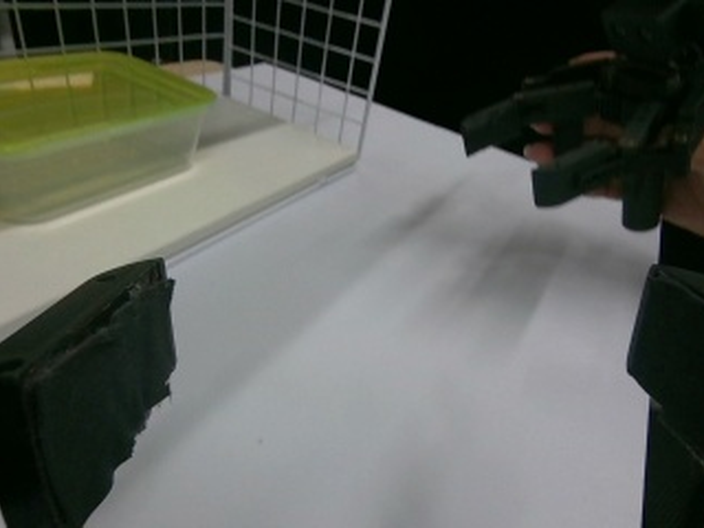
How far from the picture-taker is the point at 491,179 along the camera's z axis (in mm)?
457

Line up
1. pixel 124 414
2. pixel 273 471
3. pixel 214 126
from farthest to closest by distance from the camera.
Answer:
1. pixel 214 126
2. pixel 273 471
3. pixel 124 414

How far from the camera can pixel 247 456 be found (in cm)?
18.5

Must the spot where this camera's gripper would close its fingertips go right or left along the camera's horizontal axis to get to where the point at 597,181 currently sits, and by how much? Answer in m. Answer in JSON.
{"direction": "right", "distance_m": 0.110}

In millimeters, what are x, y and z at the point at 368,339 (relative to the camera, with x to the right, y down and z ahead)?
(9, 40, 250)

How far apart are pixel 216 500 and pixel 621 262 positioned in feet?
1.11

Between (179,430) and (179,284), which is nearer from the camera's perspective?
(179,430)

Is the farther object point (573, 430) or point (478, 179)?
point (478, 179)

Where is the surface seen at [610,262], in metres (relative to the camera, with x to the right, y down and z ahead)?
(0.200, -0.001, 0.366)

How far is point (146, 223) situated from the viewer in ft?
0.90

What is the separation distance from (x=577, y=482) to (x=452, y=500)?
0.195ft

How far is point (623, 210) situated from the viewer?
0.32 metres

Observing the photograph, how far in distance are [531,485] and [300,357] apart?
0.378 feet

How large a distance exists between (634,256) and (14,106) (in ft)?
1.50

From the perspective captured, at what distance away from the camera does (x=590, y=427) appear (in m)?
0.23

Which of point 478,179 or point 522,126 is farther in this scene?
point 478,179

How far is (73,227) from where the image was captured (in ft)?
0.84

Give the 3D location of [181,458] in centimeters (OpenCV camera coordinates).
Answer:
(-6.4, 7.3, 17.9)

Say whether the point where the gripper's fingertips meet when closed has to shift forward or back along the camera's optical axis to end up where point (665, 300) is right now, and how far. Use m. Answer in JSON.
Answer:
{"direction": "back", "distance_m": 0.034}

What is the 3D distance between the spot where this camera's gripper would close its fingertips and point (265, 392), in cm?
12.0

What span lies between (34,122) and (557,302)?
0.35 metres

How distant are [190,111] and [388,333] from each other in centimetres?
18.0

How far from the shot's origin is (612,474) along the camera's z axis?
0.21 meters

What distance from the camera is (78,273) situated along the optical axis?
0.23 m

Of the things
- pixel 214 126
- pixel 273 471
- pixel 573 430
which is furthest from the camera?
pixel 214 126

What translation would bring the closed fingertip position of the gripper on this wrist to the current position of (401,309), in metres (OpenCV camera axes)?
(0.018, 0.018, 0.162)

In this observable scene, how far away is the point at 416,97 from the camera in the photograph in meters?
0.72
